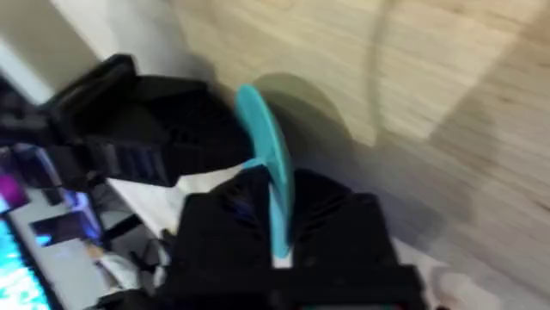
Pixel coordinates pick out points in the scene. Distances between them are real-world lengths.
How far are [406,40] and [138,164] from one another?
0.554ft

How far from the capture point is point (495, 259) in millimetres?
154

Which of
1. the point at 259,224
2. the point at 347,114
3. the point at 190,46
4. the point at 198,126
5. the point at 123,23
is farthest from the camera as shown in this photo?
the point at 123,23

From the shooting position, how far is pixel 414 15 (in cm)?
13.2

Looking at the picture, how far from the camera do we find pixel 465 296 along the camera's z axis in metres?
0.17

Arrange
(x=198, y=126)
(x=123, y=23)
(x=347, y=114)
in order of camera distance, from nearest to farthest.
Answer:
(x=347, y=114) < (x=198, y=126) < (x=123, y=23)

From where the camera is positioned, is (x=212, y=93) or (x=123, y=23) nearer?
(x=212, y=93)

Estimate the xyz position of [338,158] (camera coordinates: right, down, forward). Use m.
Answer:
(0.037, 0.005, 0.196)

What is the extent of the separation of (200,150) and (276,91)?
0.208ft

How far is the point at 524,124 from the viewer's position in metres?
0.12

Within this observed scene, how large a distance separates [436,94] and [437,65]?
0.042 feet

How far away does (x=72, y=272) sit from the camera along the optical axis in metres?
2.43

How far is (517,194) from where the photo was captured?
5.29 inches

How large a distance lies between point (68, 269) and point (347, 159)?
2929mm

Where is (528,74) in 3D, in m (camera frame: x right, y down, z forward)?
(0.092, -0.028, 0.115)

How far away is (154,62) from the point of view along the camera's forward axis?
30.7cm

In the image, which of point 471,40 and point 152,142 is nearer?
point 471,40

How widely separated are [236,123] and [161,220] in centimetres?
35.8

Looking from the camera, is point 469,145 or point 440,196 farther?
point 440,196

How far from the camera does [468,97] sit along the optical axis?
132mm

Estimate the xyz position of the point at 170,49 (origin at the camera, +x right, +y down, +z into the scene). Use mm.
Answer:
(-95, -89, 276)

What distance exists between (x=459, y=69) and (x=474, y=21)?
0.062ft

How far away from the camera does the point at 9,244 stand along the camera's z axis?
7.641 ft
